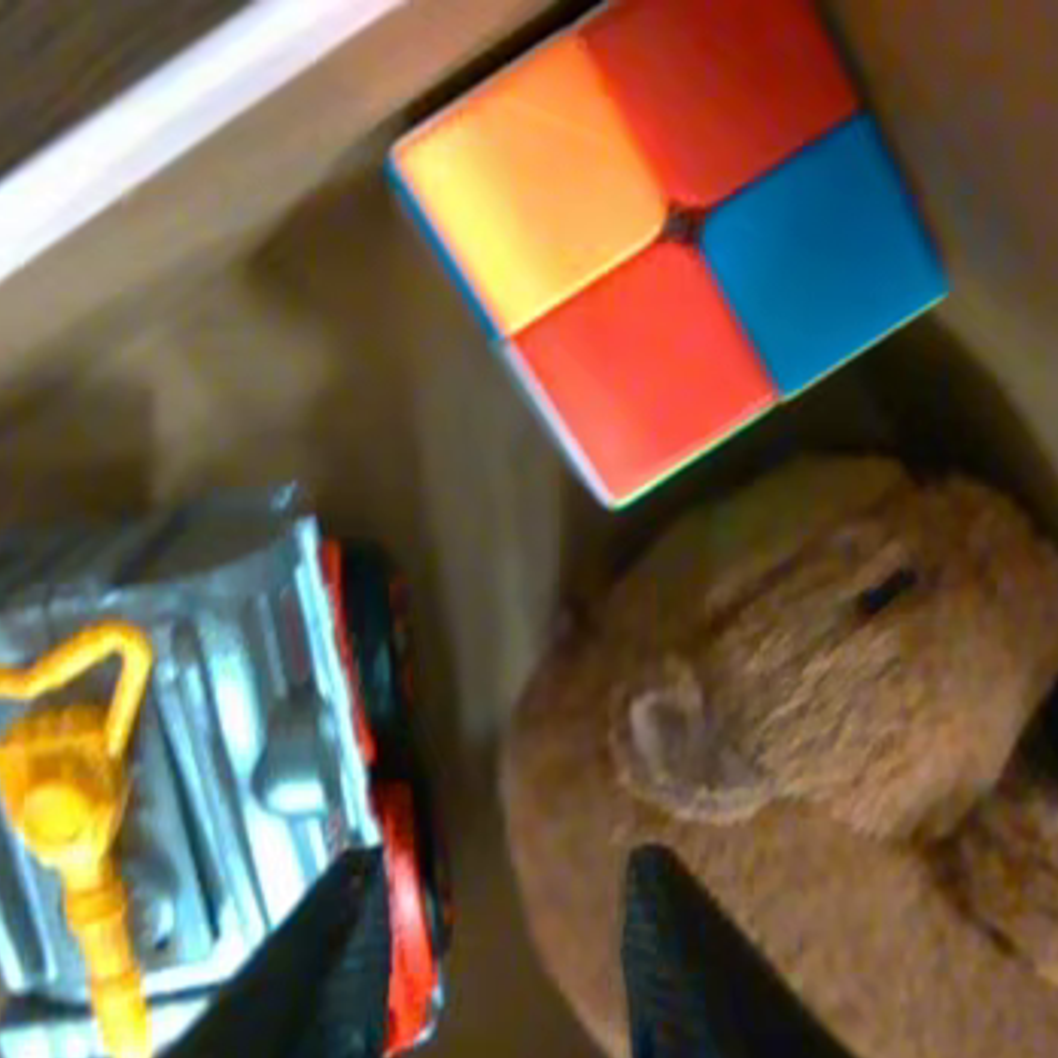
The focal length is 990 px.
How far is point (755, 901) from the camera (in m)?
0.119
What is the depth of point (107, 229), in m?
0.075
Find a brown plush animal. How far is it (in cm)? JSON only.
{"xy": [785, 700], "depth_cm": 11.8}
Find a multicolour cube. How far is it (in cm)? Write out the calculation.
Position in the image: (655, 196)
Opposite edges: (493, 332), (856, 98)
Apparent size = √((856 − 493)² + (332 − 98)²) = 432 px
Physical size ≈ 4.8 cm
Distance from the camera = focal length × physical size ÷ apparent size = 990 × 4.8 ÷ 432 = 11.0 cm
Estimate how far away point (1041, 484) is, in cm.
12.9
